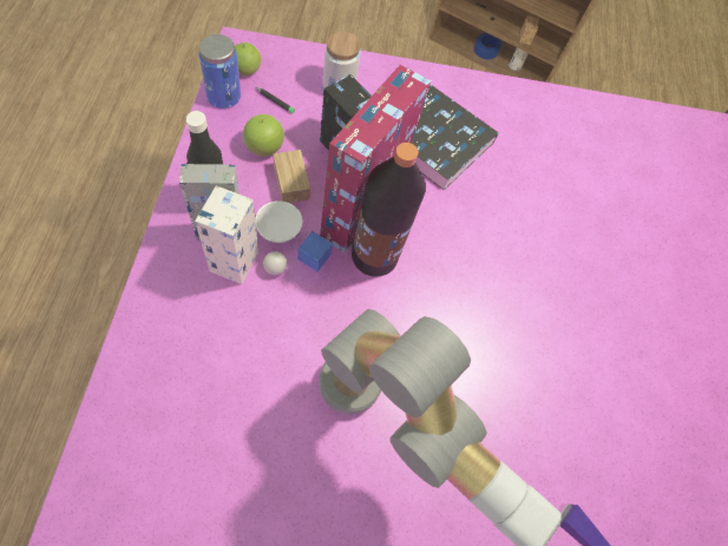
The range from the camera to the bottle near (388, 211) is 82.4 cm.
Taking depth into account, the bowl near (279, 222) and the point at (471, 144) are 42.1 cm apart.
From where the picture was taken, the jar near (340, 58) is about 109.1 cm away.
In this image, the depth of the bowl near (279, 222) is roughly 104.4 cm.
Of the block near (292, 176) and the point at (460, 65), the camera is farther from the point at (460, 65).
